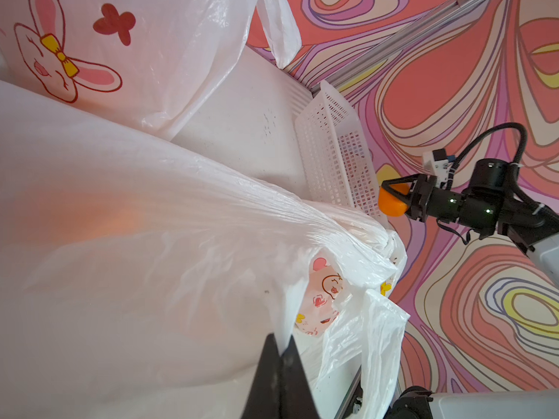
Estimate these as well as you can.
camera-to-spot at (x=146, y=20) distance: 7.0 inches.
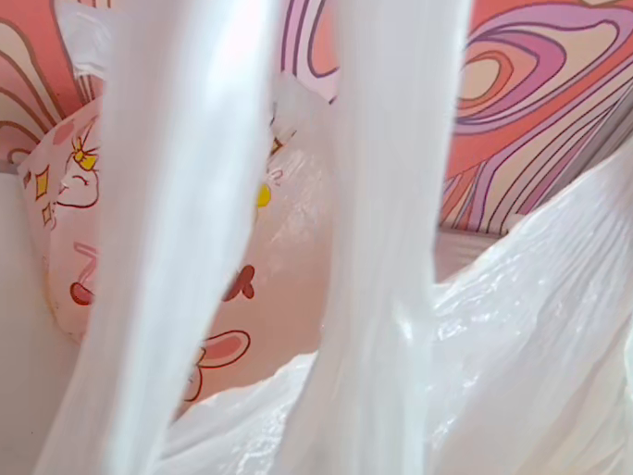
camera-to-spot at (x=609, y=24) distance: 30.5 inches.
